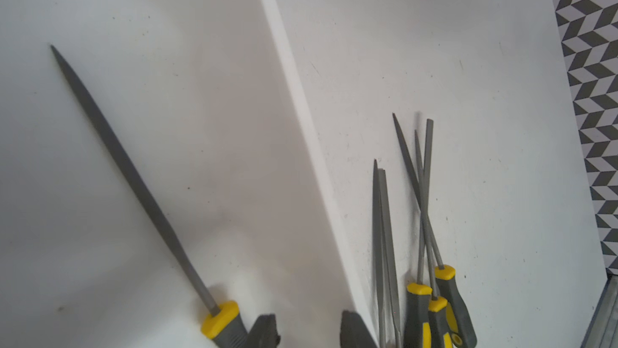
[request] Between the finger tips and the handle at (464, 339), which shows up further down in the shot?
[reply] The handle at (464, 339).
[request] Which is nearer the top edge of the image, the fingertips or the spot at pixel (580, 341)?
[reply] The fingertips.
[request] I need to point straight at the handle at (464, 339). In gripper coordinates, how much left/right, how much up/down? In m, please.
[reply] 0.138 m right, 0.134 m down.
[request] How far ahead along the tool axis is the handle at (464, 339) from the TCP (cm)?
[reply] Roughly 7.4 cm.
